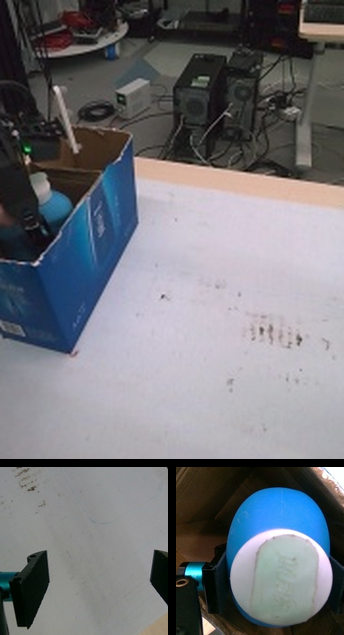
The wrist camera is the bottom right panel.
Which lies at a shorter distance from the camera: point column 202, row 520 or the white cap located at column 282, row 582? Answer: the white cap located at column 282, row 582
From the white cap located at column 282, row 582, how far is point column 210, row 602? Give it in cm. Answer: ~4.0 cm
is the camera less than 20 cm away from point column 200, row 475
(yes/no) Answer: yes
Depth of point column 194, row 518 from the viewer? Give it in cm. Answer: ~16.3 cm
